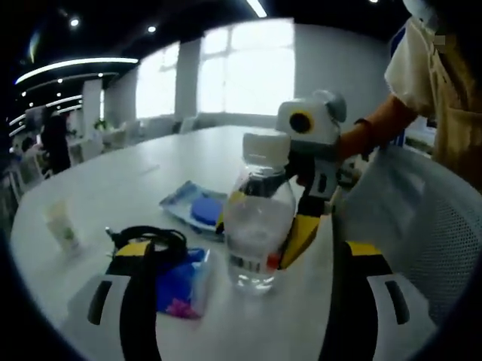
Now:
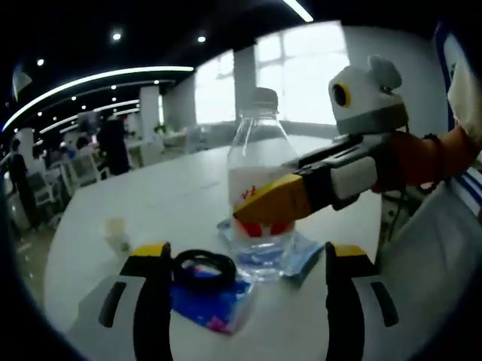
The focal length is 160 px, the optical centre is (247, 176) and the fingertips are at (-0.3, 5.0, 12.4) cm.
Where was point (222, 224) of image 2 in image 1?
[165, 201]
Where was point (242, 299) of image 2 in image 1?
[201, 270]
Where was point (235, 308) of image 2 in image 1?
[195, 283]
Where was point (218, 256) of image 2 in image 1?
[167, 231]
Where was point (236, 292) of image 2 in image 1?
[191, 263]
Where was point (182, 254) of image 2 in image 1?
[126, 232]
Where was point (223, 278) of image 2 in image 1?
[171, 252]
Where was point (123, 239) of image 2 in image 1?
[65, 225]
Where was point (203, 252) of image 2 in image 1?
[149, 228]
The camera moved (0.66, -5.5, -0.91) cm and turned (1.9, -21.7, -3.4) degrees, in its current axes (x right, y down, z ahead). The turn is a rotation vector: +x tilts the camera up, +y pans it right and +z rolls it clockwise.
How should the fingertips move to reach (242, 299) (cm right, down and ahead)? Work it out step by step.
Match in image 1: (201, 270)
Lens distortion: too large to triangulate
Depth by eye: about 16.4 cm
Right of the camera: about -0.6 cm
Down from the camera: about 16.2 cm
Offset = (right, down, depth) - fingertips = (-0.6, 16.2, 16.4) - (-0.3, 5.0, 12.4) = (-0.3, 11.2, 4.0) cm
Is that point where the fingertips would close? no
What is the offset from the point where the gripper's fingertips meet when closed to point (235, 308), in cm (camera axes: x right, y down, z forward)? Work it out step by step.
Match in image 1: (195, 283)
Lens distortion: too large to triangulate
Depth by eye: about 15.5 cm
Right of the camera: about -1.6 cm
Down from the camera: about 17.3 cm
Offset = (right, down, depth) - fingertips = (-1.6, 17.3, 15.5) - (-0.3, 5.0, 12.4) = (-1.3, 12.3, 3.1) cm
Is that point where the fingertips would close? no
